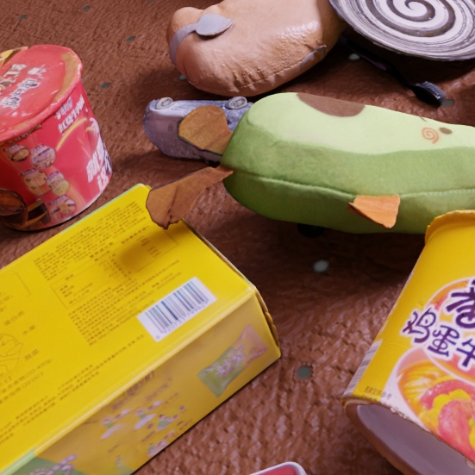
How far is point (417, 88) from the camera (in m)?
0.724
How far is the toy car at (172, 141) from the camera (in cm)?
66.8
